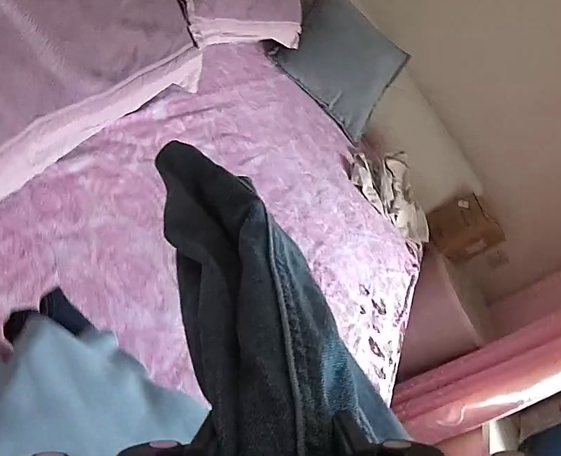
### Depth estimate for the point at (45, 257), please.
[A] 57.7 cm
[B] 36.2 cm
[A]

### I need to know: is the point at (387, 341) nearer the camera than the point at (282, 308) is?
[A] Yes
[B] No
[B]

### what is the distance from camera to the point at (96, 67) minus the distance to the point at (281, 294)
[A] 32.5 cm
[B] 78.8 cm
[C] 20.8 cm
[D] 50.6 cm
[D]

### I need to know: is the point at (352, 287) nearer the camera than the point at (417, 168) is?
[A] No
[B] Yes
[B]

